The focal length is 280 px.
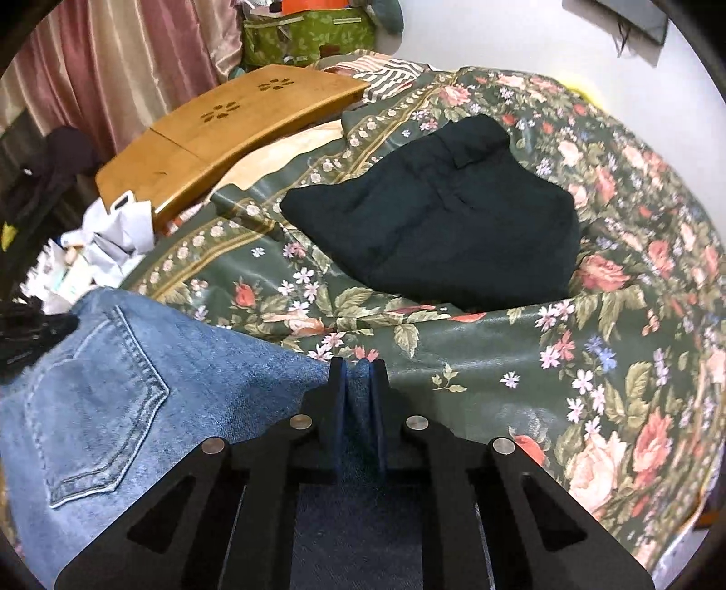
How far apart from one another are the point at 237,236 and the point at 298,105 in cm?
31.6

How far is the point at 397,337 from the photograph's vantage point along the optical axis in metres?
0.14

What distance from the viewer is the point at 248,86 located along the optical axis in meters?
0.44

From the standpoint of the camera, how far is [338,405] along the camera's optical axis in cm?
8.5

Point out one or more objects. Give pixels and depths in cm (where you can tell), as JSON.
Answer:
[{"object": "green leaf-print bag", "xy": [313, 32]}, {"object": "pink striped curtain", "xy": [113, 59]}, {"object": "whole folded black garment", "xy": [435, 223], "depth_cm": 23.7}]

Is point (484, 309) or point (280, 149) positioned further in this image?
point (280, 149)

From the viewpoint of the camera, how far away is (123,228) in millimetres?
252

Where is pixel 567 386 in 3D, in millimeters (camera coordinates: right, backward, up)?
(107, -106, -43)

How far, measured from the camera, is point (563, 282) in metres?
0.14

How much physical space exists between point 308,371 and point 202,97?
0.67 metres

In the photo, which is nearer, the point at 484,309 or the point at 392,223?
the point at 484,309

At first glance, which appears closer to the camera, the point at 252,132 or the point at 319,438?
the point at 319,438

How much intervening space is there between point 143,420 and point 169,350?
0.04m

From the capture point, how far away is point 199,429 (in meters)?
0.09

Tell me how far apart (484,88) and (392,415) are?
19.53 inches

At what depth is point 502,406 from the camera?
10.8 cm

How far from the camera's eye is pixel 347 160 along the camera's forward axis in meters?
0.28

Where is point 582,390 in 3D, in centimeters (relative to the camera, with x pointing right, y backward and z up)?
(11.7, -10.3, -4.5)
